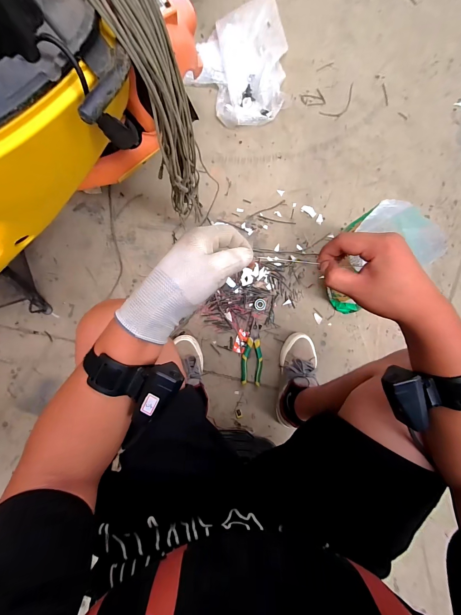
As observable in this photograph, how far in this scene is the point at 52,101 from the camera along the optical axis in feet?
0.97

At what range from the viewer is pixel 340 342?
0.83 metres

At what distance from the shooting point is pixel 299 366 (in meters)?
0.71

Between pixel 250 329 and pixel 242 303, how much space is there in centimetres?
8.1

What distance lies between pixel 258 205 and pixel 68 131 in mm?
613

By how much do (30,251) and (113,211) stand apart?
263mm

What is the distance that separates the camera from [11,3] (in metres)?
0.29

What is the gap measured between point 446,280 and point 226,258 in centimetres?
97.3

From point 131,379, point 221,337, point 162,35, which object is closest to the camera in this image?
point 131,379

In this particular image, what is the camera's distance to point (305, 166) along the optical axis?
0.90m

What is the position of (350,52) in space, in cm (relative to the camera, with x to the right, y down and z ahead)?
(44.5, -94.3, 97.5)

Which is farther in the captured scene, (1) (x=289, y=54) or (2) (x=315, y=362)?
(1) (x=289, y=54)

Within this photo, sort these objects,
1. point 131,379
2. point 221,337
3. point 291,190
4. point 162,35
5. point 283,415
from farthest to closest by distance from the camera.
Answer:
point 291,190 > point 221,337 > point 283,415 > point 162,35 > point 131,379

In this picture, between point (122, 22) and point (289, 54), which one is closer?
point (122, 22)

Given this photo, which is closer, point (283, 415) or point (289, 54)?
point (283, 415)

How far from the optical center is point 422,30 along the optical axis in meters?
1.01

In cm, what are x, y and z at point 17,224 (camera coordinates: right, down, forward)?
(-42.2, -16.5, 52.1)

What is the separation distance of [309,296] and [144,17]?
2.298 ft

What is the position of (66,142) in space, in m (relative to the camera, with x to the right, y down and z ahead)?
(-0.226, -0.227, 0.362)

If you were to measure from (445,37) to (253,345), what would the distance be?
139.2cm

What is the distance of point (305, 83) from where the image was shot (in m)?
0.94

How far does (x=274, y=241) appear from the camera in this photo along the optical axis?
854mm

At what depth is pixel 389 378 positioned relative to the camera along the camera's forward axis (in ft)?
0.93
